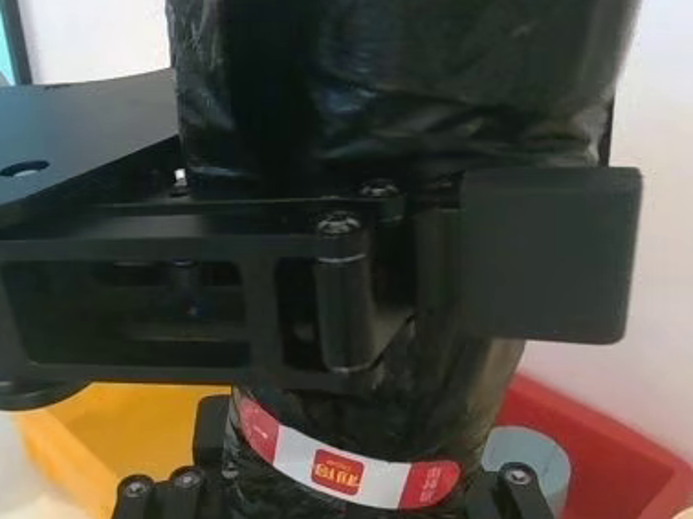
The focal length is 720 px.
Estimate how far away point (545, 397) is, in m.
0.423
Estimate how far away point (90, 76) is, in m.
0.761
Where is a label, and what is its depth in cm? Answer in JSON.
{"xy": [340, 474], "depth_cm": 10.3}
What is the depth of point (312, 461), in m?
0.100
